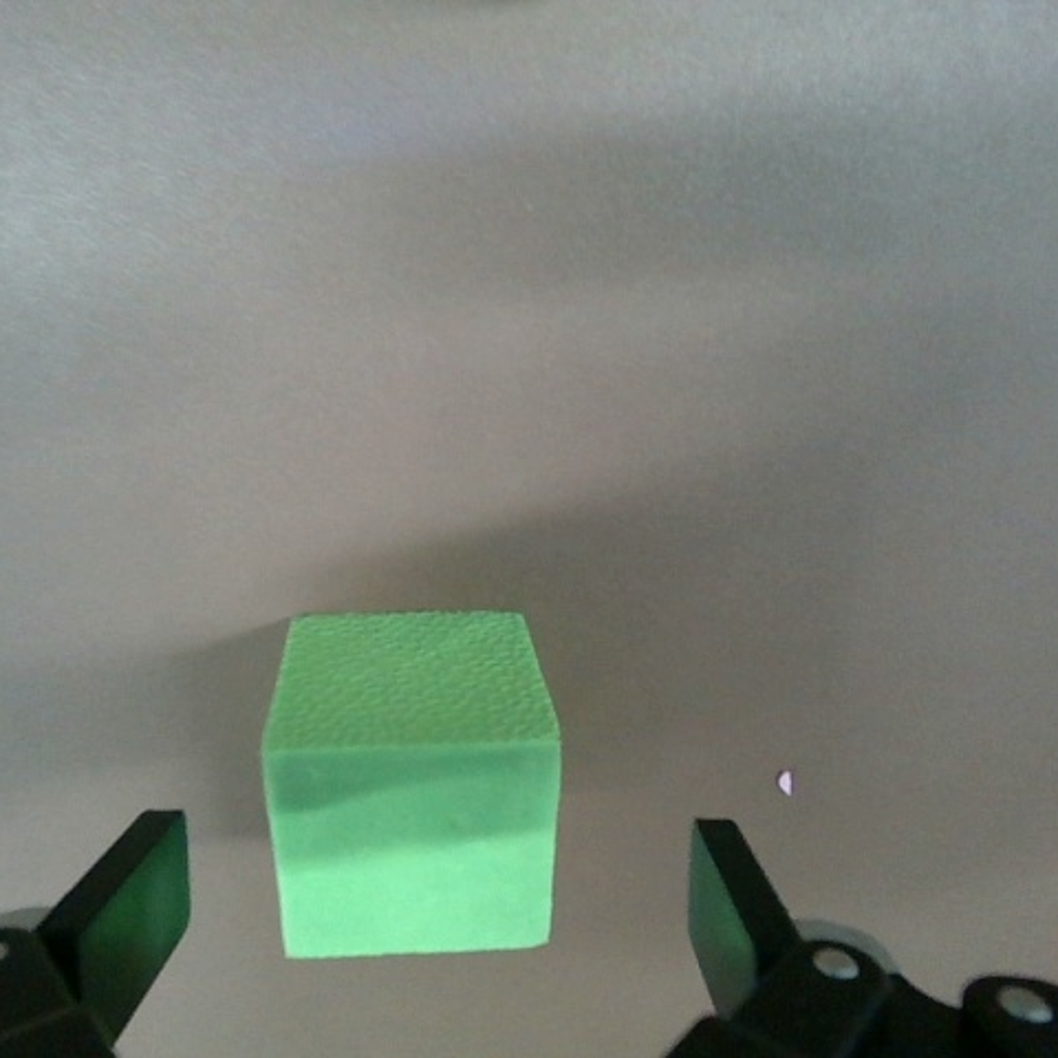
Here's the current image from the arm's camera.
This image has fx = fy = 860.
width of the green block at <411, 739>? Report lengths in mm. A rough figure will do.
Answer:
60 mm.
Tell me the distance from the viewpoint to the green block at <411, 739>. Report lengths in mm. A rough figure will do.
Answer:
174 mm.
